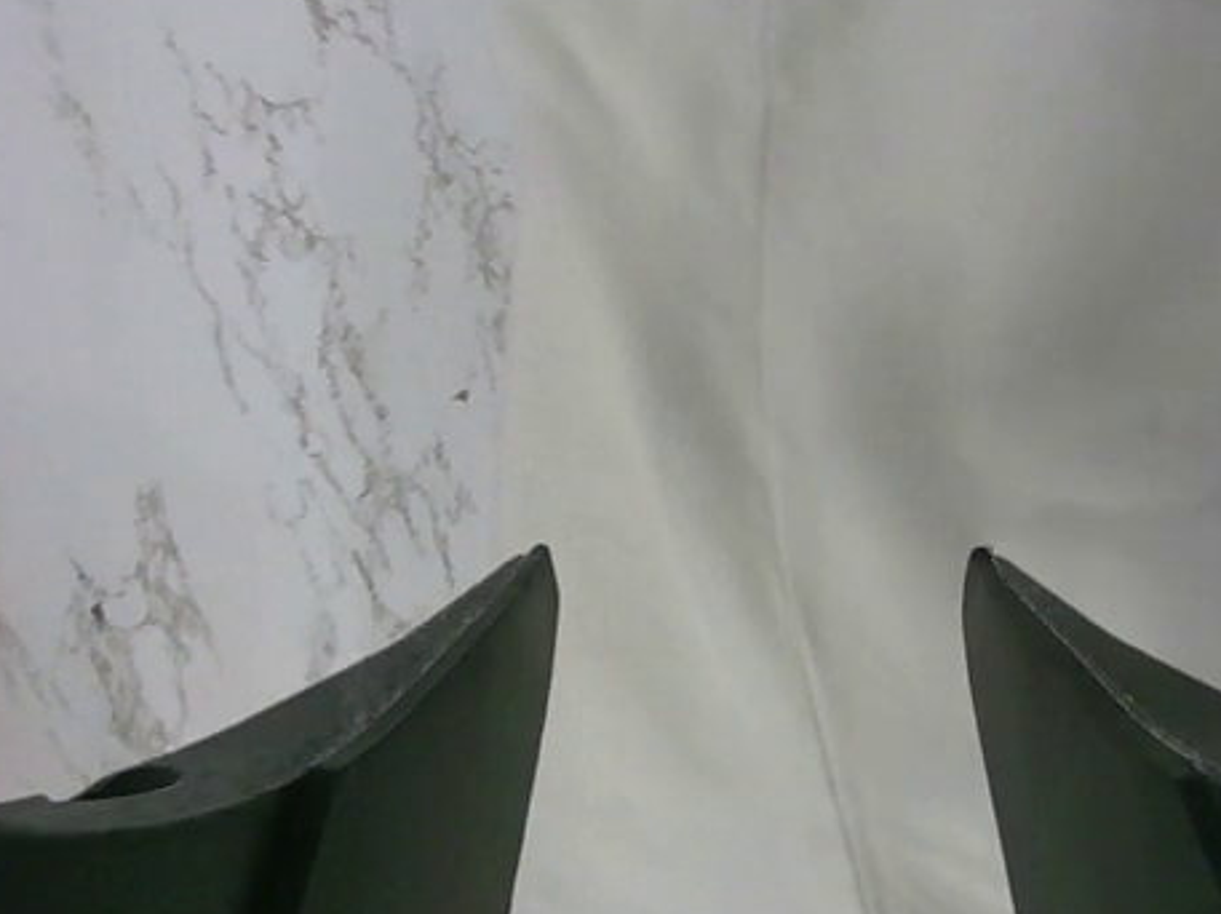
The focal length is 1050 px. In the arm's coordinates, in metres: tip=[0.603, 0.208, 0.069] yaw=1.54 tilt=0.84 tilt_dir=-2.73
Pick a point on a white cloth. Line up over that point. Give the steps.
White cloth: at (1198, 292)
Spot straight below the gripper: (884, 511)
Error right in the picture ≈ 0.054 m
Error up in the picture ≈ 0.041 m
Picture right, in the arm's axes = (cos(yaw), sin(yaw)) = (cos(1.54), sin(1.54)) = (0.031, 1.000)
Picture up, in the arm's axes = (-sin(yaw), cos(yaw)) = (-1.000, 0.031)
Move = error right × picture right + error up × picture up = 0.054 × (0.031, 1.000) + 0.041 × (-1.000, 0.031) = (-0.039, 0.055) m
Goal = tip + move = (0.603, 0.208) + (-0.039, 0.055) = (0.564, 0.263) m
Distance to move = √((-0.039)² + 0.055²) = 0.067 m
Lined up before the move (within 0.02 m)? 0.067 ≥ 0.02, so no
